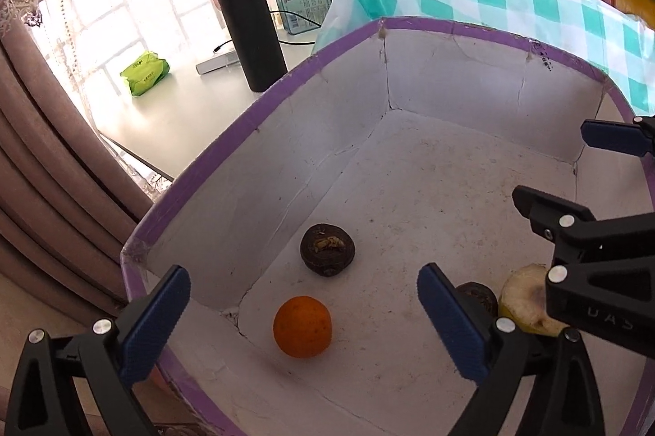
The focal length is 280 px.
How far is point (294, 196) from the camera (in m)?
0.230
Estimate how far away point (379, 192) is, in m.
0.245
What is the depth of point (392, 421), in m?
0.124
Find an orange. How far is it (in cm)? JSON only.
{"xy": [302, 326], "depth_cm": 15.3}
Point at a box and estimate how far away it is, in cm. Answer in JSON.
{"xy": [441, 25], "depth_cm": 21.1}
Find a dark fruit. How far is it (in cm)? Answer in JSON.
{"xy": [327, 250], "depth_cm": 19.8}
